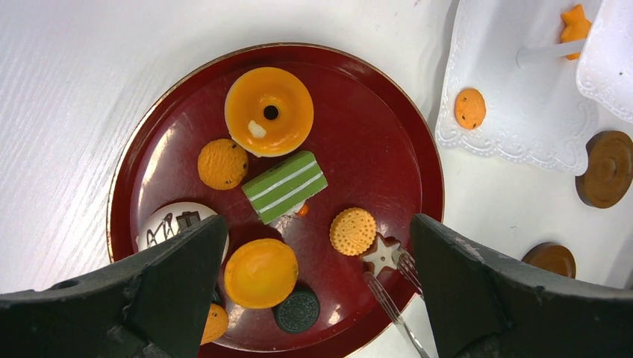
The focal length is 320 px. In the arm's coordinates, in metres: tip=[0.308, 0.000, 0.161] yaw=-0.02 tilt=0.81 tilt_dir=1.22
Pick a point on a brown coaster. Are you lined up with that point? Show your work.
Brown coaster: pixel (550, 256)
Where the gripper would land if it went straight down: (270, 185)
Offset right in the picture ≈ 0.378 m
Offset up in the picture ≈ -0.120 m
Picture right, in the arm's axes = (cos(yaw), sin(yaw)) = (cos(-0.02), sin(-0.02)) = (1.000, -0.020)
Picture up, in the arm's axes = (-sin(yaw), cos(yaw)) = (0.020, 1.000)
Move = offset right × picture right + offset up × picture up = 0.378 × (1.000, -0.020) + (-0.120) × (0.020, 1.000) = (0.376, -0.128) m
Goal = tip + move = (0.308, 0.000) + (0.376, -0.128) = (0.684, -0.128) m
Length of the move = √(0.376² + (-0.128)²) = 0.397 m
Lined up (within 0.02 m)? 0.397 ≥ 0.02, so no
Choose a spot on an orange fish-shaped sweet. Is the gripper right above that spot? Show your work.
Orange fish-shaped sweet: pixel (576, 22)
Where the gripper would land if it went straight down: (270, 185)
Offset right in the picture ≈ 0.364 m
Offset up in the picture ≈ 0.172 m
Picture right, in the arm's axes = (cos(yaw), sin(yaw)) = (cos(-0.02), sin(-0.02)) = (1.000, -0.020)
Picture up, in the arm's axes = (-sin(yaw), cos(yaw)) = (0.020, 1.000)
Move = offset right × picture right + offset up × picture up = 0.364 × (1.000, -0.020) + 0.172 × (0.020, 1.000) = (0.367, 0.165) m
Goal = tip + move = (0.308, 0.000) + (0.367, 0.165) = (0.675, 0.165) m
Length of the move = √(0.367² + 0.165²) = 0.402 m
Lined up (within 0.02 m)? 0.402 ≥ 0.02, so no
